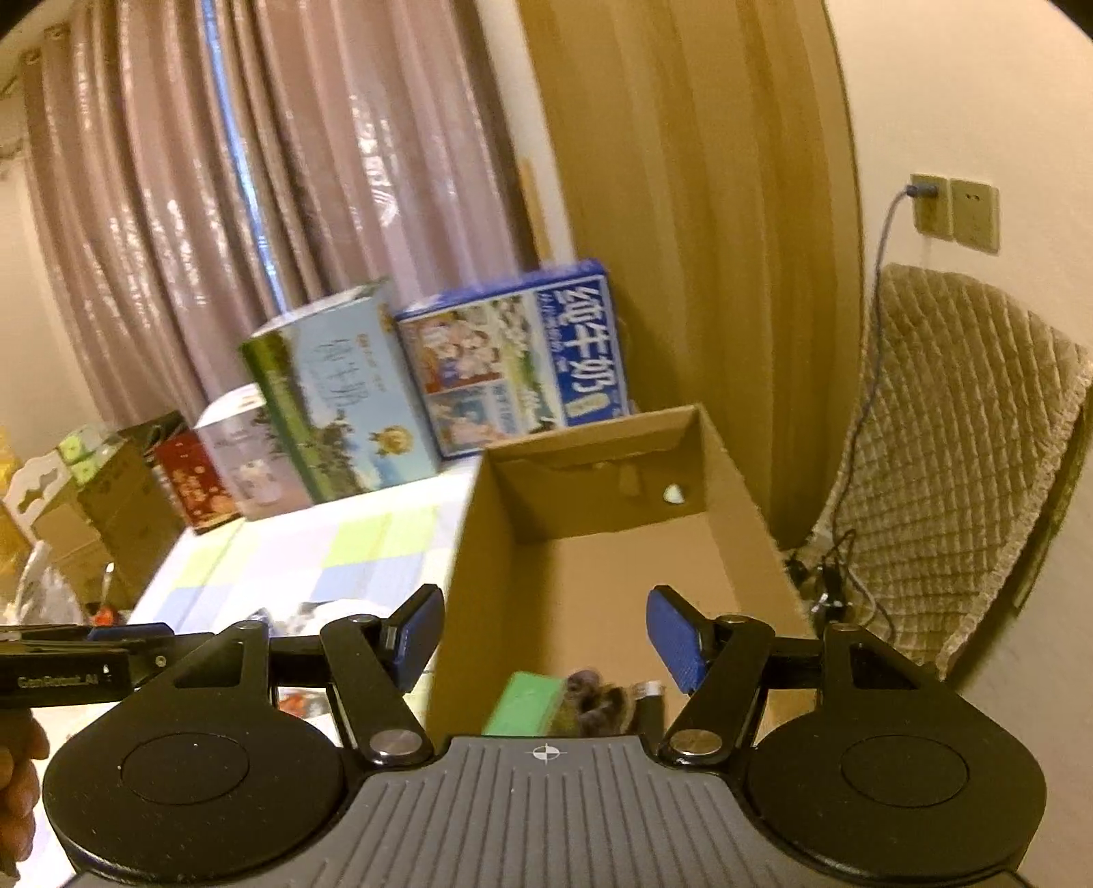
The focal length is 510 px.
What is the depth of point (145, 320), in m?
1.328
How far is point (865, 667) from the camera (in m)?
0.073
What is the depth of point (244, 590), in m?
0.589
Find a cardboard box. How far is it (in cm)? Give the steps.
Location: (506, 358)
Opposite edges: (417, 381), (617, 336)
Size in pixels = sqrt((617 - 417)**2 + (381 - 336)**2) = 205 px
Physical size ~ 27.7 cm
Depth = focal length * physical size / size in pixels = 510 * 27.7 / 205 = 68.9 cm
